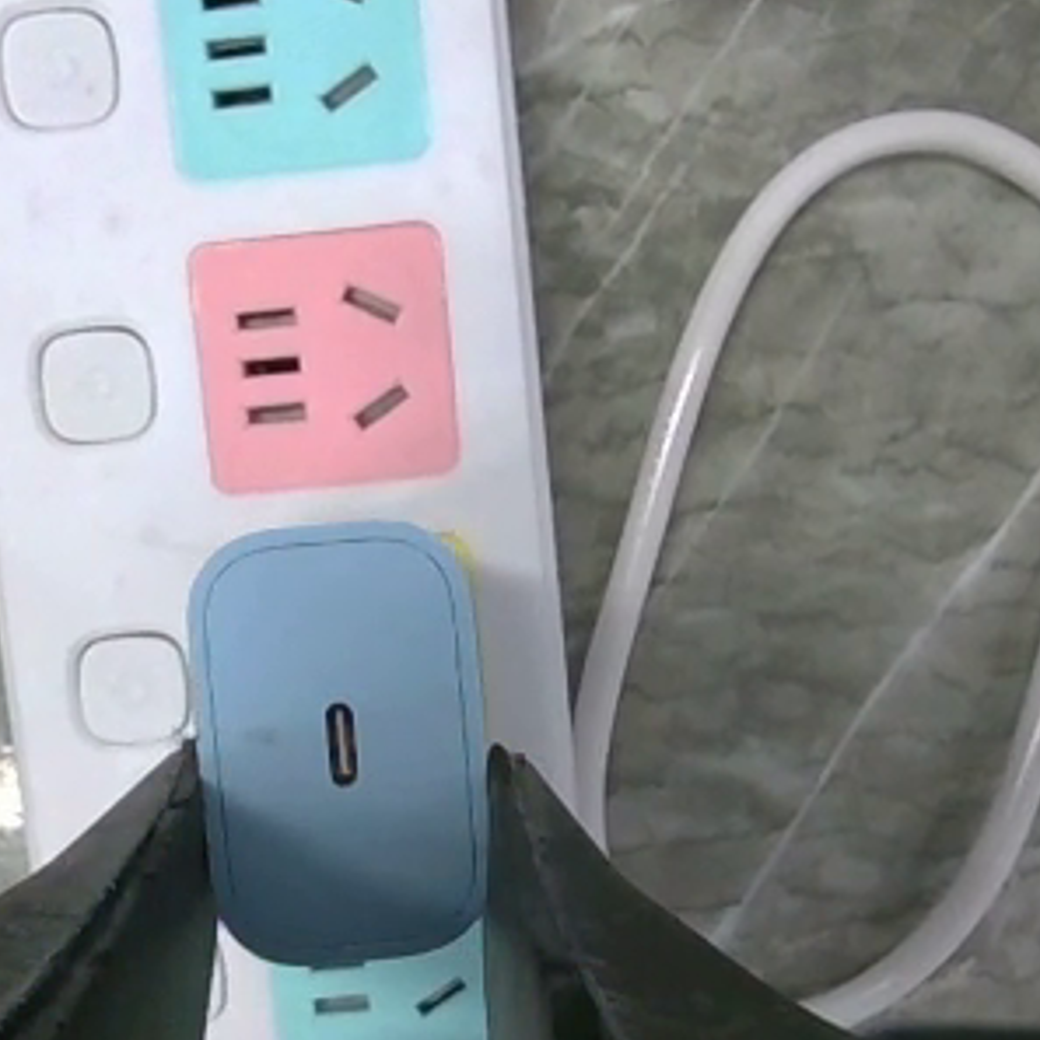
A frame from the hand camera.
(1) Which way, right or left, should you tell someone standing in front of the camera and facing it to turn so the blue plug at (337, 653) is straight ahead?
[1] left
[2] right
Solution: 2
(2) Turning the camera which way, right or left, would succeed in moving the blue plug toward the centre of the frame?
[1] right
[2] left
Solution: 2
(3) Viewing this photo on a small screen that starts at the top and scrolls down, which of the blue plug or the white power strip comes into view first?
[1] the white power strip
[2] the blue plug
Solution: 1
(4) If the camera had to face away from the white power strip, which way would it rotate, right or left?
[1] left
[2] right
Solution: 2
